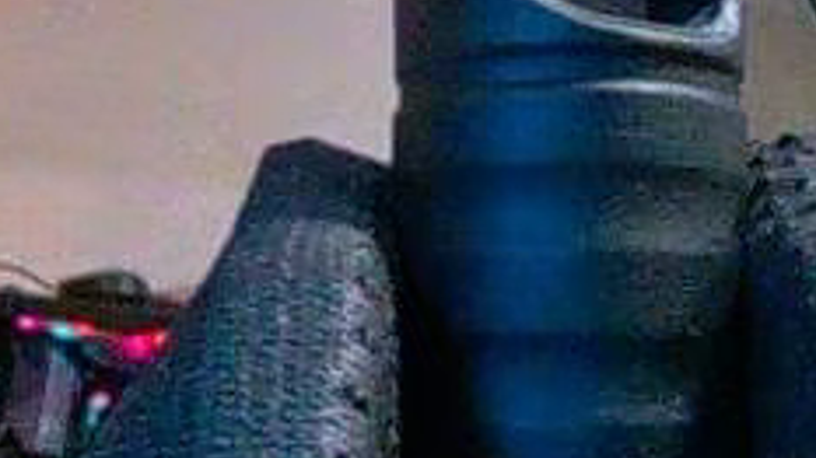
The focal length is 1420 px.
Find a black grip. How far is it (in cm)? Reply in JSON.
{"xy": [572, 127], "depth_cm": 8.1}
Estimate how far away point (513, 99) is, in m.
0.08
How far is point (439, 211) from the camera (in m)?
0.08
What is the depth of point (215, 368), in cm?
6.7
